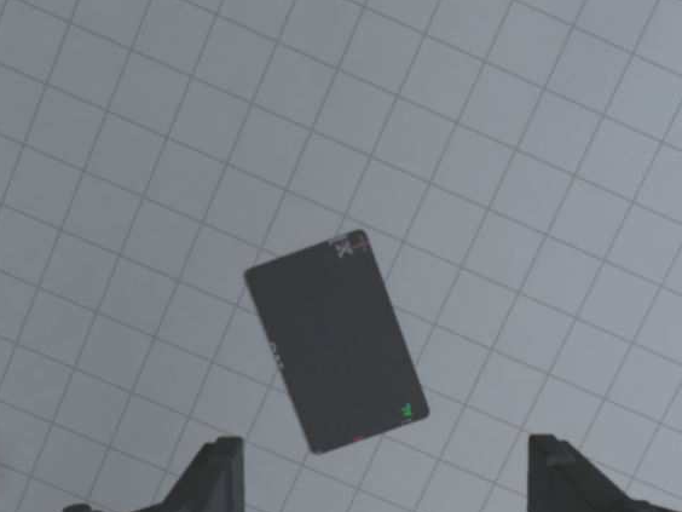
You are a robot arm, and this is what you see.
Along the viewing direction, how far away is the spot at pixel [674, 396], in cm? Number only.
31.3

Calculate the distance from the card at [337, 341] to the spot at pixel [486, 410]. Use cm. Number only.
7.0

What is the true 3D distance from the spot at pixel [515, 251] to the spot at pixel [678, 293], in cm? Number only.
7.1

